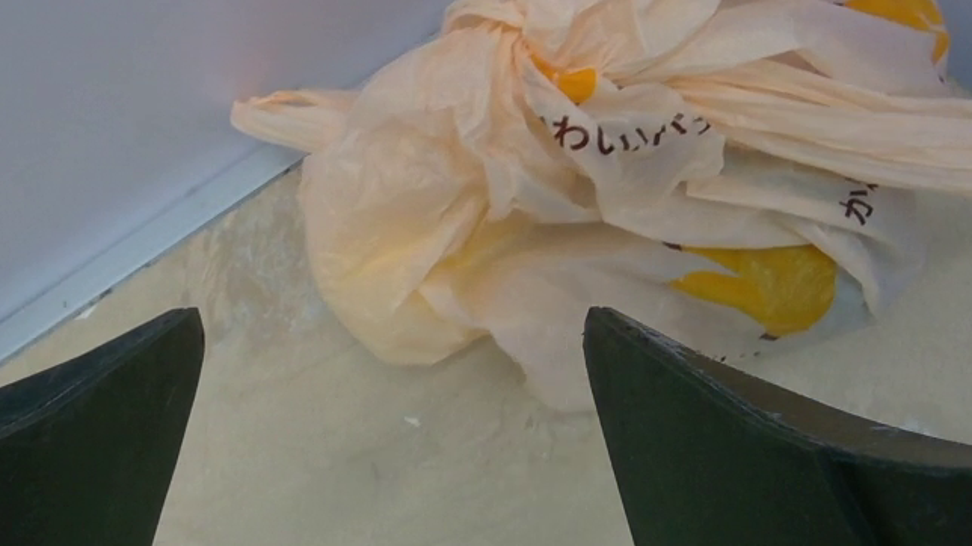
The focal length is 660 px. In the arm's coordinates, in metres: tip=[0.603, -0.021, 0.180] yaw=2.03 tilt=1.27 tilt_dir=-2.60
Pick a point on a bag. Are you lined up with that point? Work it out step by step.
Bag: at (655, 141)
Where the gripper would land if lowered straight down: (484, 422)
Offset right in the picture ≈ 0.069 m
Offset up in the picture ≈ 0.061 m
Picture right, in the arm's axes = (cos(yaw), sin(yaw)) = (cos(2.03), sin(2.03)) = (-0.443, 0.896)
Picture up, in the arm's axes = (-sin(yaw), cos(yaw)) = (-0.896, -0.443)
Move = offset right * picture right + offset up * picture up = 0.069 * (-0.443, 0.896) + 0.061 * (-0.896, -0.443) = (-0.085, 0.035) m
Target = tip + move = (0.603, -0.021) + (-0.085, 0.035) = (0.518, 0.014) m
Distance to move = sqrt((-0.085)^2 + 0.035^2) = 0.092 m
Lined up (within 0.02 m)? 0.092 >= 0.02, so no
